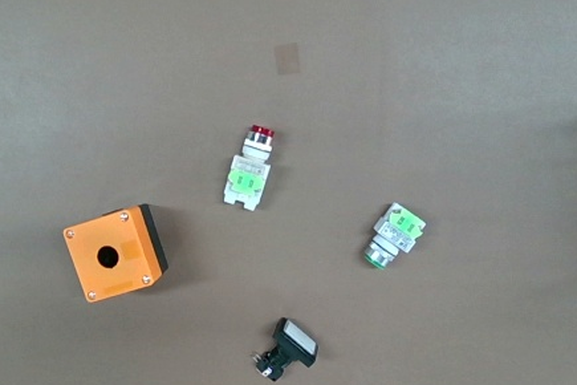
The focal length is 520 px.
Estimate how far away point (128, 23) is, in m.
0.52
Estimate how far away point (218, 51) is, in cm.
52.0
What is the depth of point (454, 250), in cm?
52.9
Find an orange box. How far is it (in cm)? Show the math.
Pixel: (116, 250)
Edges: (104, 215), (129, 290)
Size in the image = sqrt((129 - 104)^2 + (290 - 215)^2) = 79 px
Actual size ≈ 7.6 cm
Depth = focal length * actual size / size in the image = 520 * 7.6 / 79 = 50.0 cm
